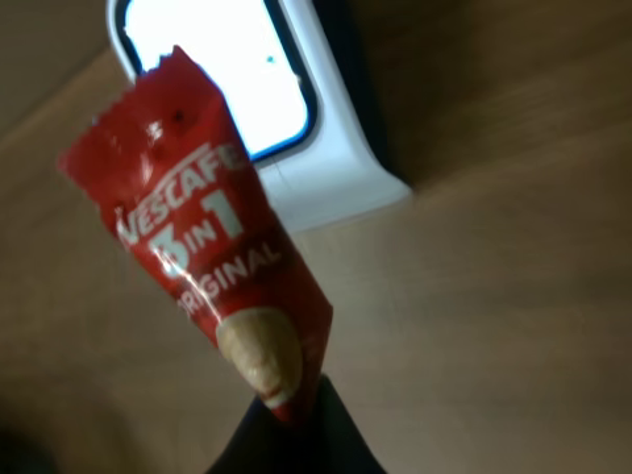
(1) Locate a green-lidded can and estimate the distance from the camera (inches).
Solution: I'd need a view that shows the green-lidded can, and this one doesn't.
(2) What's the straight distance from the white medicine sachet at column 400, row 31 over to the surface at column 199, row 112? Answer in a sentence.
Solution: This photo doesn't show any white medicine sachet.
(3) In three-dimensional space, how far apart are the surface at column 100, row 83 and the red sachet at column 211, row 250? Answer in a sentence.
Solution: It's about 12.4in.
